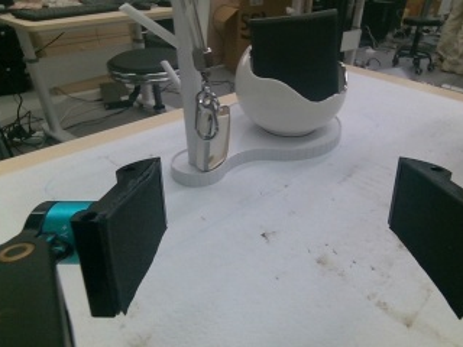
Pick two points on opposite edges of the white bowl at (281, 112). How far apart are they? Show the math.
True size ≈ 12.3 cm
Opposite edges: (236, 84), (341, 107)
Size in pixels = √((341 - 236)² + (107 - 84)²) = 107 px
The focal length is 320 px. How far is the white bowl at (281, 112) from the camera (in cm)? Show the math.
Distance from the camera = focal length × true size / size in pixels = 320 × 12.3 / 107 = 36.8 cm
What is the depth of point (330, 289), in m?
0.223
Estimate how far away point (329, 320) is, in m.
0.204
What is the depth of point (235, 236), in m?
0.264
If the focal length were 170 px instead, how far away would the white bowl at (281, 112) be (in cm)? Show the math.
Distance from the camera = focal length × true size / size in pixels = 170 × 12.3 / 107 = 19.5 cm
